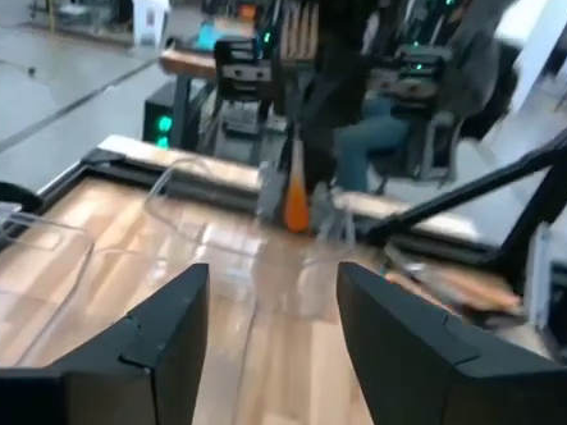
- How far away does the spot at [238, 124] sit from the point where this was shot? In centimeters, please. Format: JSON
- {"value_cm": 279.2}
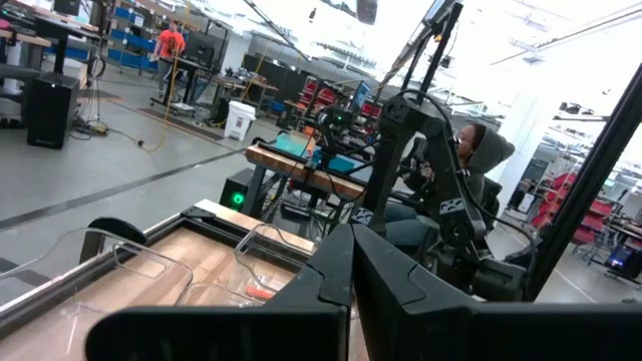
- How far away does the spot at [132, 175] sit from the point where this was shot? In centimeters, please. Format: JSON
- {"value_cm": 303.8}
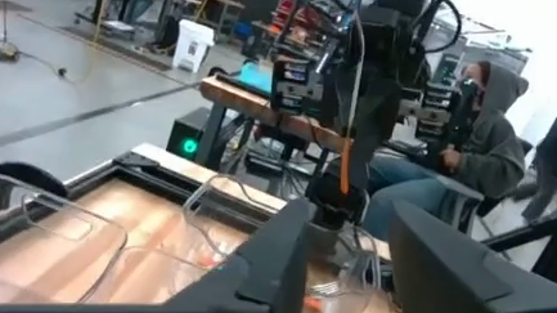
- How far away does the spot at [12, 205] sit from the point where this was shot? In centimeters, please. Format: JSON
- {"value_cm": 55.6}
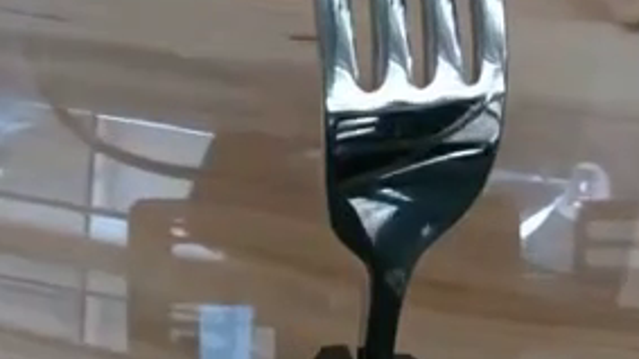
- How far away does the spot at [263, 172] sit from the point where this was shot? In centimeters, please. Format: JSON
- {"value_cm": 13.0}
